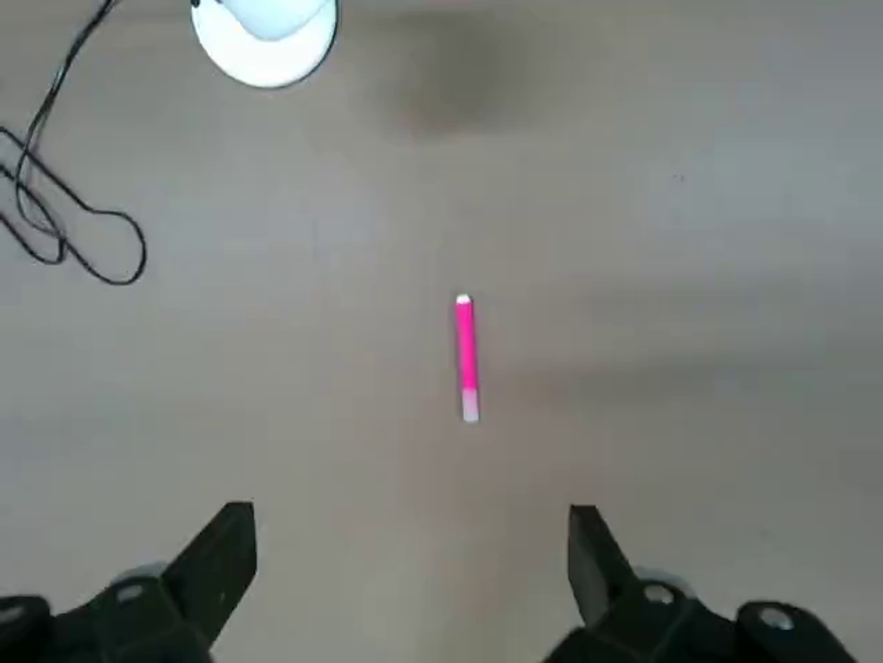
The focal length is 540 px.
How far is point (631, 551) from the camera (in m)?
0.595
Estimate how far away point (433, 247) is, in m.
0.552
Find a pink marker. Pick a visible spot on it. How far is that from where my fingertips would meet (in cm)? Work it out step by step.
Where the fingertips would meet: at (415, 513), depth ~ 15.6 cm
Pink marker: at (464, 314), depth ~ 55.6 cm
Forward = object depth - fingertip depth = 55.6 - 15.6 = 40.0 cm
Right of the fingertips ~ 2.9 cm
Down from the fingertips ~ -7.7 cm
Total distance = sqrt(forward**2 + right**2 + down**2) = sqrt(40.0**2 + 2.9**2 + (-7.7)**2) = 40.8 cm
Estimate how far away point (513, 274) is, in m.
0.553
